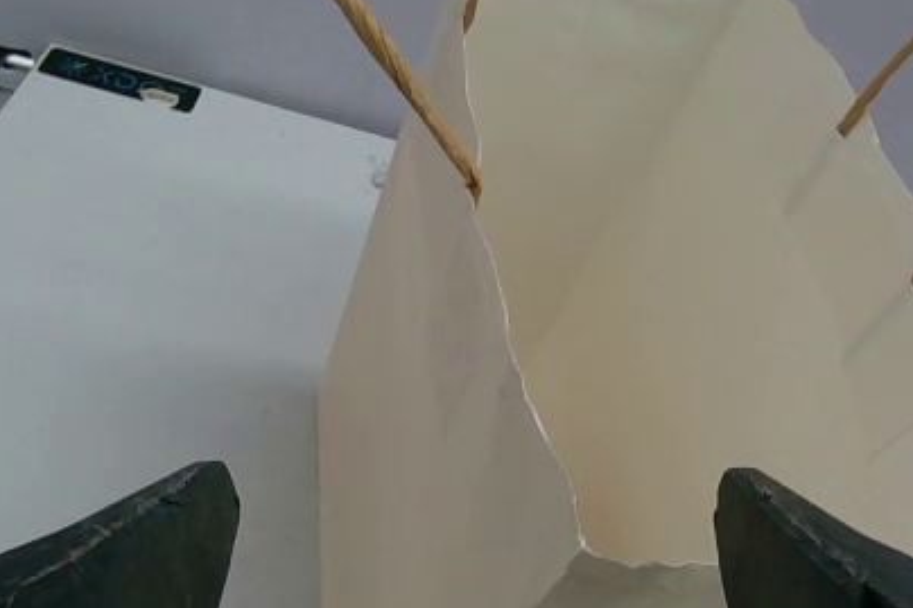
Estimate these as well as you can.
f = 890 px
**Question:** Looking down the gripper's axis, how far ahead of the tips is the bag near x=672, y=297 in cm? Roughly is fine.
**Answer:** 19 centimetres

**Question:** Which way, and how far, should the hand shift sideways to be centered on the bag near x=672, y=297 in cm? Roughly is fine.
**Answer:** right: 8 centimetres

